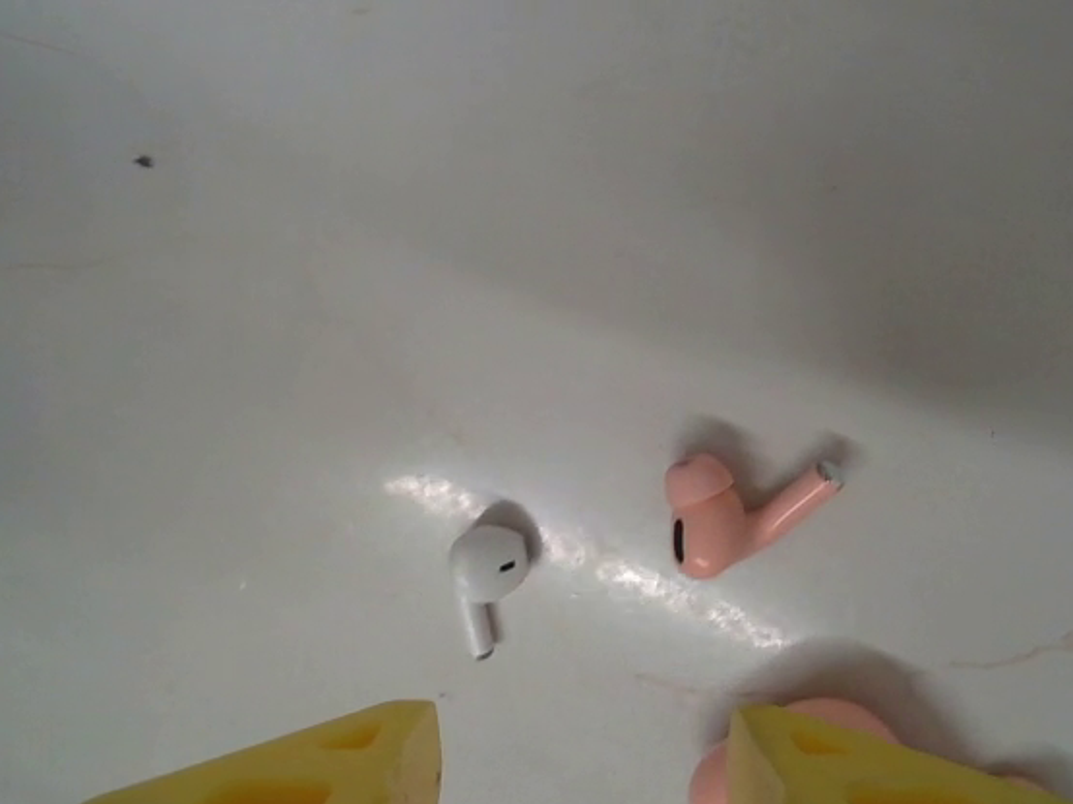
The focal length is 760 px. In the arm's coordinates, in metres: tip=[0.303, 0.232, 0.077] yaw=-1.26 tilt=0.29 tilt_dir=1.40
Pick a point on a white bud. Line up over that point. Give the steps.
White bud: at (487, 562)
Where the gripper would land: (664, 537)
Offset right in the image ~ -0.036 m
Offset up in the image ~ -0.007 m
Image right, in the arm's axes = (cos(yaw), sin(yaw)) = (cos(-1.26), sin(-1.26)) = (0.306, -0.952)
Image up, in the arm's axes = (-sin(yaw), cos(yaw)) = (0.952, 0.306)
Move = offset right * image right + offset up * image up = -0.036 * (0.306, -0.952) + (-0.007) * (0.952, 0.306) = (-0.018, 0.032) m
New position = tip + move = (0.303, 0.232) + (-0.018, 0.032) = (0.285, 0.264) m
Distance to move = sqrt((-0.018)**2 + 0.032**2) = 0.037 m
Lined up already (within 0.02 m)? 0.037 >= 0.02, so no
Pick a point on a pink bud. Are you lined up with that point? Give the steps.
Pink bud: at (725, 520)
Where the gripper would land: (664, 537)
Offset right in the image ~ 0.012 m
Offset up in the image ~ 0.010 m
Image right, in the arm's axes = (cos(yaw), sin(yaw)) = (cos(-1.26), sin(-1.26)) = (0.306, -0.952)
Image up, in the arm's axes = (-sin(yaw), cos(yaw)) = (0.952, 0.306)
Move = offset right * image right + offset up * image up = 0.012 * (0.306, -0.952) + 0.010 * (0.952, 0.306) = (0.013, -0.008) m
New position = tip + move = (0.303, 0.232) + (0.013, -0.008) = (0.316, 0.224) m
Distance to move = sqrt(0.013**2 + (-0.008)**2) = 0.015 m
Lined up (within 0.02 m)? 0.015 < 0.02, so yes
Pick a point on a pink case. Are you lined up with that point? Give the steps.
Pink case: at (709, 799)
Where the gripper would land: (664, 537)
Offset right in the image ~ 0.013 m
Offset up in the image ~ -0.048 m
Image right, in the arm's axes = (cos(yaw), sin(yaw)) = (cos(-1.26), sin(-1.26)) = (0.306, -0.952)
Image up, in the arm's axes = (-sin(yaw), cos(yaw)) = (0.952, 0.306)
Move = offset right * image right + offset up * image up = 0.013 * (0.306, -0.952) + (-0.048) * (0.952, 0.306) = (-0.042, -0.027) m
New position = tip + move = (0.303, 0.232) + (-0.042, -0.027) = (0.261, 0.205) m
Distance to move = sqrt((-0.042)**2 + (-0.027)**2) = 0.050 m
Lined up (within 0.02 m)? 0.050 >= 0.02, so no
